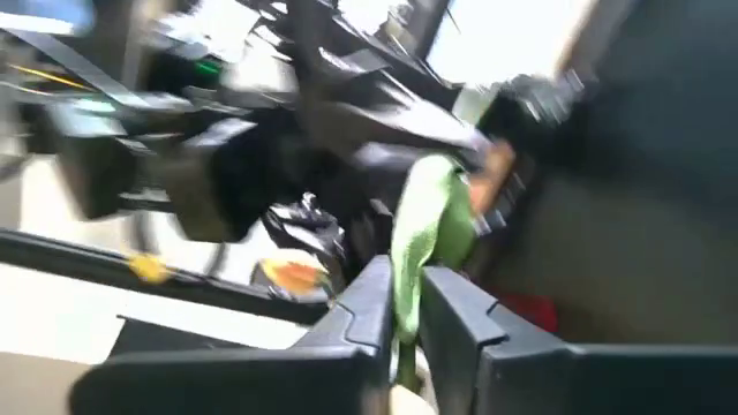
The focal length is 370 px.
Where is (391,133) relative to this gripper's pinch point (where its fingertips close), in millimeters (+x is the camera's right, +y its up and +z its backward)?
(-3, 53, -61)

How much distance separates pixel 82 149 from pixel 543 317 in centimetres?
43.7

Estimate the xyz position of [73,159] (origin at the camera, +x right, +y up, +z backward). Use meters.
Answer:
(-0.148, 0.024, -0.182)

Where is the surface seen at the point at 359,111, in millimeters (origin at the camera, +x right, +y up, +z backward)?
(-8, 45, -175)

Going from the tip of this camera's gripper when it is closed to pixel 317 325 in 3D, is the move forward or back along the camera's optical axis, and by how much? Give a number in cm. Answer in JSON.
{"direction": "back", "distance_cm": 4.4}

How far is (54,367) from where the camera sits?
2414 millimetres

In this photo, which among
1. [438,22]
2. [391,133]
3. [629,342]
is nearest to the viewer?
[391,133]

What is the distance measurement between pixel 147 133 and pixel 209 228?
0.245 ft

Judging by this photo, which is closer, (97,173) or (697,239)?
(97,173)

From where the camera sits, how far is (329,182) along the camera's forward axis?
19.8cm

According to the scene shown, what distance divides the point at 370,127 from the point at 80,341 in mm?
3140

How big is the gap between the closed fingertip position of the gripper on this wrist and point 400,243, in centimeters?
0.9

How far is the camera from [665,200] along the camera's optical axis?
344 millimetres

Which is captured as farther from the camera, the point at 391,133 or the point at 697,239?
the point at 697,239

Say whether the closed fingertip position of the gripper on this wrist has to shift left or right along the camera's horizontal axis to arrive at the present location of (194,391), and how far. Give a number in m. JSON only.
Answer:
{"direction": "left", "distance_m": 0.028}

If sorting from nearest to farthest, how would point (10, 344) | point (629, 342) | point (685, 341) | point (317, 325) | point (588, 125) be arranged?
point (317, 325)
point (685, 341)
point (629, 342)
point (588, 125)
point (10, 344)

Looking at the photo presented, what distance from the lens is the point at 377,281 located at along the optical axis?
84 millimetres

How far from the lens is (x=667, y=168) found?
1.150 feet

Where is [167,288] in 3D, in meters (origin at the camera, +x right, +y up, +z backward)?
(-0.282, -0.109, -0.503)

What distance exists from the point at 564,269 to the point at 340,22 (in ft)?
1.229

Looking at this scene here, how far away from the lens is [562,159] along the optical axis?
1.586 ft

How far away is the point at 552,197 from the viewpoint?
18.90 inches

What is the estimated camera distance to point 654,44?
0.401m

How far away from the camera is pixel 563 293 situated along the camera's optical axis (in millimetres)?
423

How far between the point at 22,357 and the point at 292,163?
3.265 metres

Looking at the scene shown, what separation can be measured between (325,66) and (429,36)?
2.350 ft

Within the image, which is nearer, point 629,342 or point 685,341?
point 685,341
